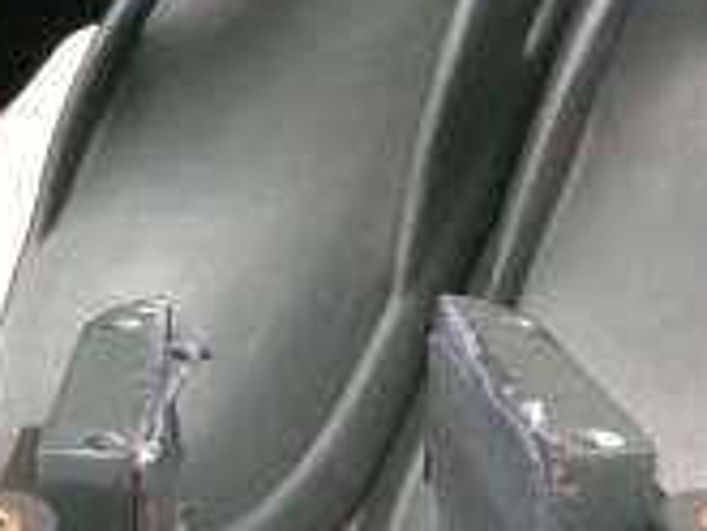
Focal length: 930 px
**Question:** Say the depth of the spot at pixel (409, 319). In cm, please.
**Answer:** It's roughly 18.8 centimetres from the lens.

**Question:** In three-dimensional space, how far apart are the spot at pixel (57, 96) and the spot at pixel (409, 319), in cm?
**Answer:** Close to 39.4 centimetres.

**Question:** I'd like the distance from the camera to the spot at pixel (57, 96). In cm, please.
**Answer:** The depth is 52.2 centimetres.

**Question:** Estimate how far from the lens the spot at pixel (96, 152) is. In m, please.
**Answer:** I'd say 0.237 metres.

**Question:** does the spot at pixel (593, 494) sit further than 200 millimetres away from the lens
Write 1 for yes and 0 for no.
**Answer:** 0

